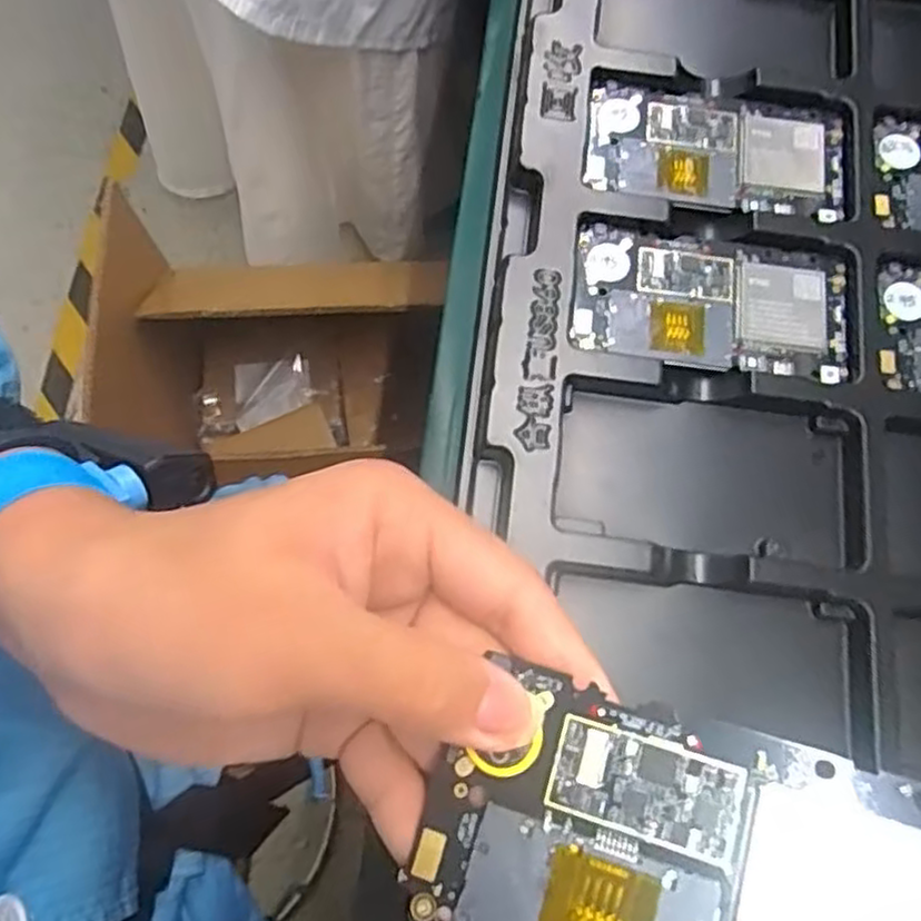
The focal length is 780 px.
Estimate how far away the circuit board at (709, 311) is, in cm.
36.1
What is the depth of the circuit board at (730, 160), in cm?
38.5
